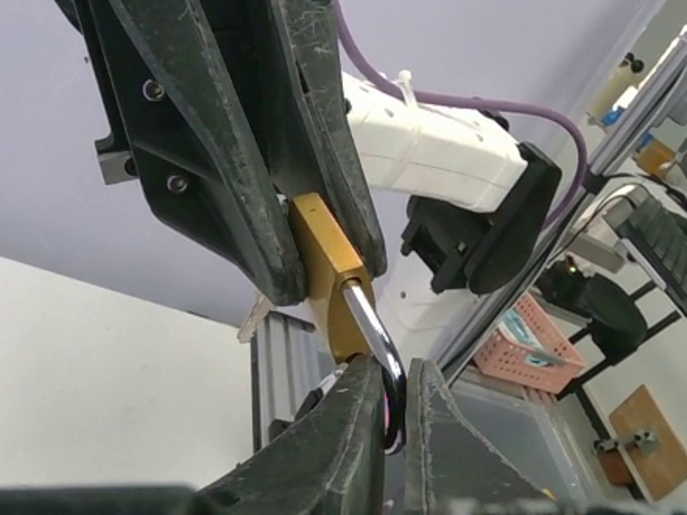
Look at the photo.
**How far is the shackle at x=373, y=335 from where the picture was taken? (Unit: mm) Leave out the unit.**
149

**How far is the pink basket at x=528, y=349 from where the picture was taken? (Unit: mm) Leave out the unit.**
1144

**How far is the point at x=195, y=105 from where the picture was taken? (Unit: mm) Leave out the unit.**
170

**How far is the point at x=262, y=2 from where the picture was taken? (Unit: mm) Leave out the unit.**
185

